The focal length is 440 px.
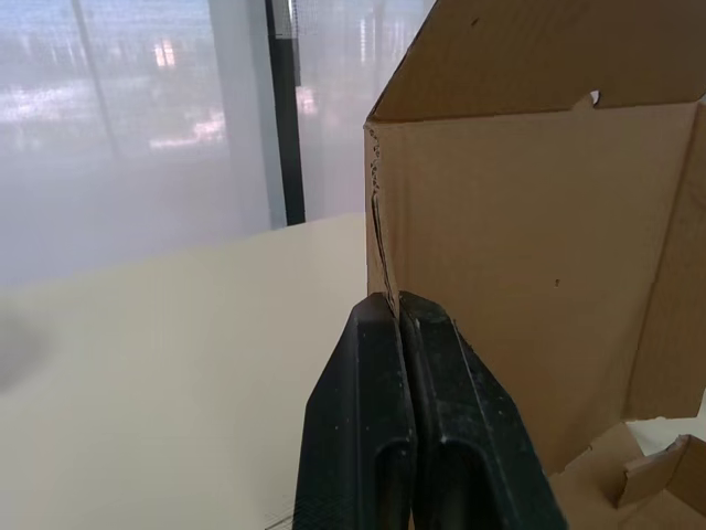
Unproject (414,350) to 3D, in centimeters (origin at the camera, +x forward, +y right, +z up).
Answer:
(7.1, 1.0, -1.4)

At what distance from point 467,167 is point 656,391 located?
0.22 metres

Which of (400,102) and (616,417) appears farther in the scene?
(616,417)

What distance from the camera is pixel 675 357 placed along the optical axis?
9.59 inches

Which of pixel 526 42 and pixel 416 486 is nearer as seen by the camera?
pixel 416 486

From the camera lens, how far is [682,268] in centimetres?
23.0

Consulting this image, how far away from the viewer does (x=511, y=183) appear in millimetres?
148

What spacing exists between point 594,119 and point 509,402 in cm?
14.6

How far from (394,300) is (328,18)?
2.583ft

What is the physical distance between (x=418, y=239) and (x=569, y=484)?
0.672ft

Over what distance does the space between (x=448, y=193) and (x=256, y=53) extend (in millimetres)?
689

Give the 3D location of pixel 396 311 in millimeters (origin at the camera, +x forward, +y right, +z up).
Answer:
(81, 8, -8)

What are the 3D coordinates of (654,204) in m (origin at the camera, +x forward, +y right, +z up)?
(0.215, 0.150, 0.031)

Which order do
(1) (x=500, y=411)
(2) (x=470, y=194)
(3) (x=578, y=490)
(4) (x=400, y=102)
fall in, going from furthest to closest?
(3) (x=578, y=490) → (2) (x=470, y=194) → (4) (x=400, y=102) → (1) (x=500, y=411)

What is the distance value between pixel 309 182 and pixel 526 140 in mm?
747

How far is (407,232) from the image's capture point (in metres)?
0.12

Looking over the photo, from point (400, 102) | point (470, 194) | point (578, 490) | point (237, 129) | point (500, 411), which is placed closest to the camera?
point (500, 411)

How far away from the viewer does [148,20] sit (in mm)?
611

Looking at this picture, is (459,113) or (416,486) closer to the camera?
(416,486)

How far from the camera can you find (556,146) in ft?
0.52

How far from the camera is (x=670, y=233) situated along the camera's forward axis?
0.23 m

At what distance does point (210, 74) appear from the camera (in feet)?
2.24

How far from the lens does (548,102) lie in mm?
142
